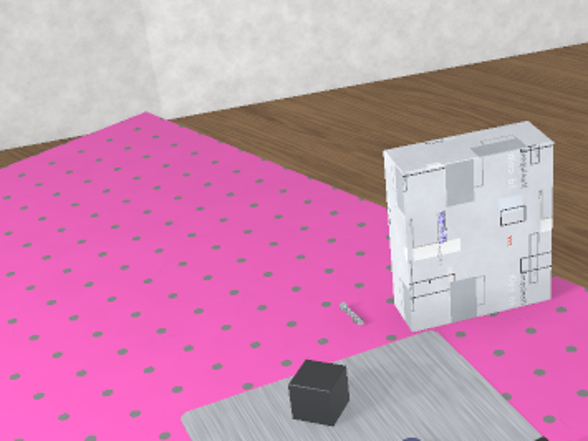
Of point [183, 353] and the block at [318, 392], the more distant from the viewpoint is point [183, 353].
The distance between the lens and the box at [471, 224] is 108 cm.
Looking through the camera, point [375, 269] is about 124 cm away.
The camera is separated from point [366, 244] by 130 cm.
